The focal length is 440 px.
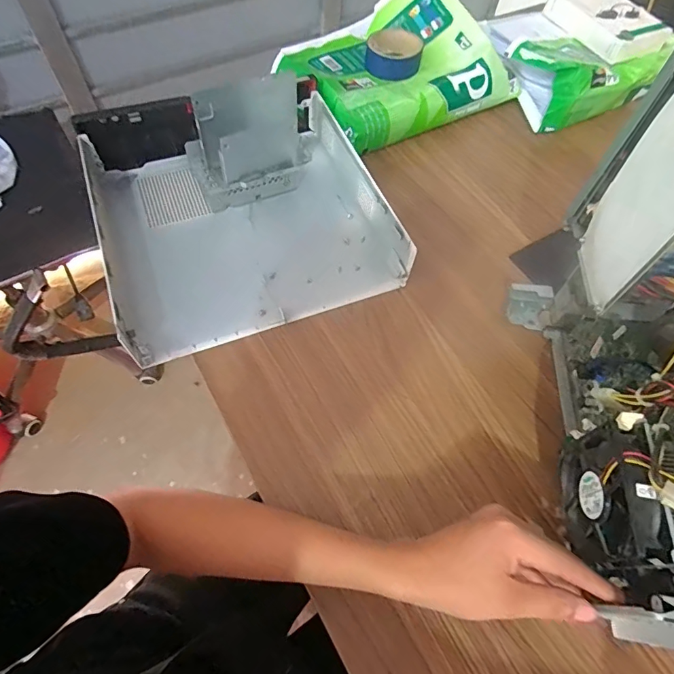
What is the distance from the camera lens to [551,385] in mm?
489

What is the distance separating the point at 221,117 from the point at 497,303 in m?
0.43

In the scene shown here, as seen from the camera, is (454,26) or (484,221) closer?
(484,221)

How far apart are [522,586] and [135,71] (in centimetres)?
135.4

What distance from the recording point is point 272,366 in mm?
473

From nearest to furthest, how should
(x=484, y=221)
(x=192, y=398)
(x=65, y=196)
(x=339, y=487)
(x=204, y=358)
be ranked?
(x=339, y=487) → (x=204, y=358) → (x=484, y=221) → (x=65, y=196) → (x=192, y=398)

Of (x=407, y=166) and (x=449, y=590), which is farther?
(x=407, y=166)

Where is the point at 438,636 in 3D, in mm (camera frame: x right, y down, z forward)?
(87, 255, 369)

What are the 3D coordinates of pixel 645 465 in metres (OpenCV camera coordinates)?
(0.206, 0.086, 0.291)

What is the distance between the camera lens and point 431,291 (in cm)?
54.6

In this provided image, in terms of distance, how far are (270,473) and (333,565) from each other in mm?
116

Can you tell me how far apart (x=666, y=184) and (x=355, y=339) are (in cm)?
31.2

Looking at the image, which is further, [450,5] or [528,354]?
[450,5]

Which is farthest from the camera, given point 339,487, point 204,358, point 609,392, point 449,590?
point 204,358

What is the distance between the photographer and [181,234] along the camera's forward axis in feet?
1.85

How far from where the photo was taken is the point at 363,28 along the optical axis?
0.73 meters

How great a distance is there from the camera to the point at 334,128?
617mm

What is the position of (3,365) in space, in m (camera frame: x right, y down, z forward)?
(-0.827, 0.070, 1.081)

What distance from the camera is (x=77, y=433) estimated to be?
108.0cm

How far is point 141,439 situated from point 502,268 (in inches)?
37.39

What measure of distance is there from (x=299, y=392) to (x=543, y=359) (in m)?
0.28

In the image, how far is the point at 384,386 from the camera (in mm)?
480

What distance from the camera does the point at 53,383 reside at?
3.566 feet
